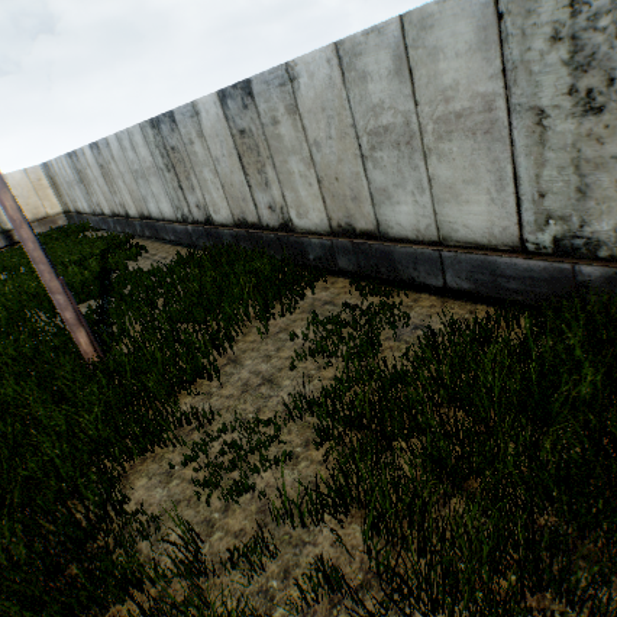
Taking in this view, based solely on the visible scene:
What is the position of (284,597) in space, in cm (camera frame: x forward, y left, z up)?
(351, 17, -213)

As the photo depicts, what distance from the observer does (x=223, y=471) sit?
194 inches

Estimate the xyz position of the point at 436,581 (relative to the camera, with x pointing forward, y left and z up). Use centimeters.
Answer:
(299, -82, -173)

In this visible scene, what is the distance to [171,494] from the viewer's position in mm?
4836

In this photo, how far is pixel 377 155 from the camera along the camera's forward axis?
6655 millimetres

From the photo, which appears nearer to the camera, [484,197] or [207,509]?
[207,509]

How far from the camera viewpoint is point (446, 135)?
18.4 ft

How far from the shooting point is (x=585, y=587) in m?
2.73

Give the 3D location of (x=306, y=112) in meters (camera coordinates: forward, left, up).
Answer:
(7.40, 0.03, 3.19)

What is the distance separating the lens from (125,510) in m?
4.70

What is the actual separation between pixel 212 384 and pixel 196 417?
3.57ft

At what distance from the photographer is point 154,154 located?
13164mm

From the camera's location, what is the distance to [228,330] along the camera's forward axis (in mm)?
7539

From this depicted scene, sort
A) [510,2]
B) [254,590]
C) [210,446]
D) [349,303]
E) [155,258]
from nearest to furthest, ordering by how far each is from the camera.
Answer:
1. [254,590]
2. [510,2]
3. [210,446]
4. [349,303]
5. [155,258]

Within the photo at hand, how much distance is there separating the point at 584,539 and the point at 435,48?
16.5ft

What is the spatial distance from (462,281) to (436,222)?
916 millimetres

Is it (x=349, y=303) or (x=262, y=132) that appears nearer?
(x=349, y=303)

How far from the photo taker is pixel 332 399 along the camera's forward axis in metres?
4.91

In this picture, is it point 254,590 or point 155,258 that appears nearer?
point 254,590

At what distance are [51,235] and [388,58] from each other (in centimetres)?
2379

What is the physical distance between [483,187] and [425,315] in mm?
1960

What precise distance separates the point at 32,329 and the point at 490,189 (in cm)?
993

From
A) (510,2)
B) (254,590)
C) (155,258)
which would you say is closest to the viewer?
(254,590)
